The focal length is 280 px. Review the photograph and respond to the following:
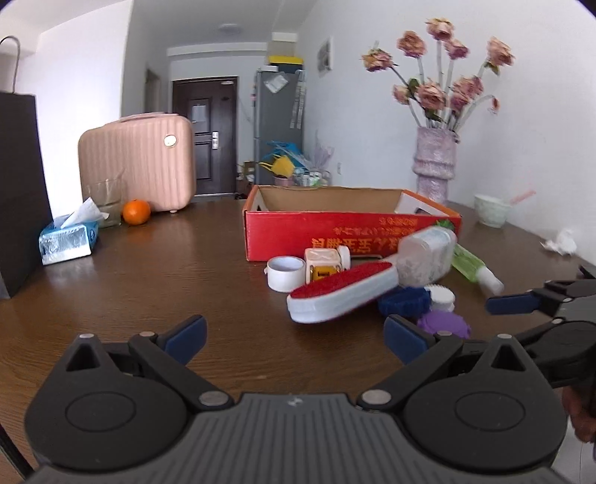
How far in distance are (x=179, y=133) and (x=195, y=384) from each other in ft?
2.03

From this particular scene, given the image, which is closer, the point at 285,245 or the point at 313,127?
the point at 285,245

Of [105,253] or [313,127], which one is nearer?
[105,253]

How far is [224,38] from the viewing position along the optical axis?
3288 mm

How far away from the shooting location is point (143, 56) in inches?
95.40

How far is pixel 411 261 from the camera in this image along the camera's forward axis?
29.8cm

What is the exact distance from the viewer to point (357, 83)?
1.62 metres

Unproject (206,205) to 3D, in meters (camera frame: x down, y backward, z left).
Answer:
(-0.112, -0.692, 0.233)

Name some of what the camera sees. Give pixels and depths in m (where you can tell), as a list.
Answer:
- orange [136,212]: 0.517 m
- small jar [323,264]: 0.304 m
- tape roll [285,272]: 0.295 m
- brown table [167,283]: 0.311 m
- crumpled tissue [560,242]
- tissue pack [69,240]: 0.347 m

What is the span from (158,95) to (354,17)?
10.511 ft

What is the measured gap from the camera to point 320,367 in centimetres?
19.8

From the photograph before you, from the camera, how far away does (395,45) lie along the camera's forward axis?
3.624ft

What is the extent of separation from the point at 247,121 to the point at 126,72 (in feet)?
8.33

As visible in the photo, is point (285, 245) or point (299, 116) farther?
point (299, 116)

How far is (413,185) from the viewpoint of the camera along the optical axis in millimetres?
1218

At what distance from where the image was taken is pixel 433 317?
227mm

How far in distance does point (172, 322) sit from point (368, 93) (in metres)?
1.72

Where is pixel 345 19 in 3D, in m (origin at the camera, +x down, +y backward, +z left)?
(-1.759, -1.573, -0.374)
